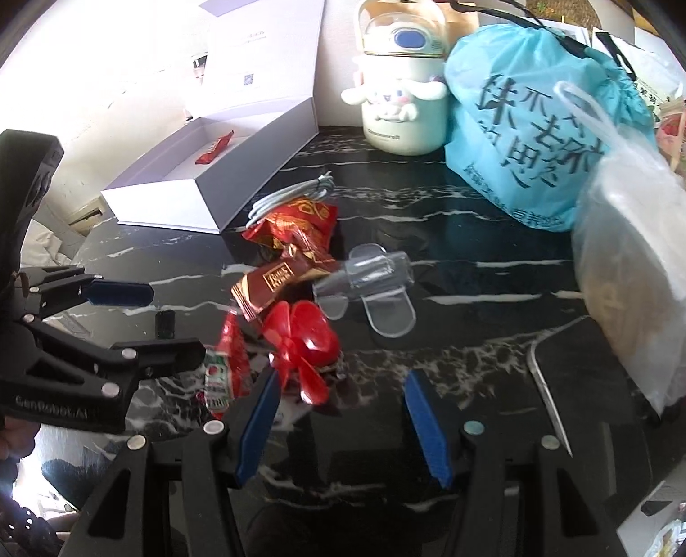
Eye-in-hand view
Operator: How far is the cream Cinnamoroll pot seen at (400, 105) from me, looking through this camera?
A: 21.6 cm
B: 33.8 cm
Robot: A
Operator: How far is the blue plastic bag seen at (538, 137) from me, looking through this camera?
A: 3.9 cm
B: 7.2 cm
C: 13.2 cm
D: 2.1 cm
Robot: C
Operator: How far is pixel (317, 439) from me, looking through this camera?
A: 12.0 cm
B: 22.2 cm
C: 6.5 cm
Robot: A
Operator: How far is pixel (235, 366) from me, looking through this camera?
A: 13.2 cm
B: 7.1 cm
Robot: A
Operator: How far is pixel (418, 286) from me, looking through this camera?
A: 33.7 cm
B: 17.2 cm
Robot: B
